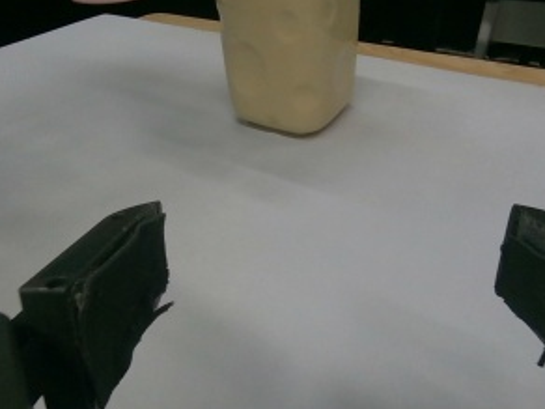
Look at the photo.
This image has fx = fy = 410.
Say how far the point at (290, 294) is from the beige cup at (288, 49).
0.156m

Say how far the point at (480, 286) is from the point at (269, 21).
0.196m

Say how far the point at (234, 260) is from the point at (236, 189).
0.062m

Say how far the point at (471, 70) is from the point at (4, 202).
0.438m

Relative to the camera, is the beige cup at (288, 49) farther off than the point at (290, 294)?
Yes

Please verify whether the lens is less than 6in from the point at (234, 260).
No

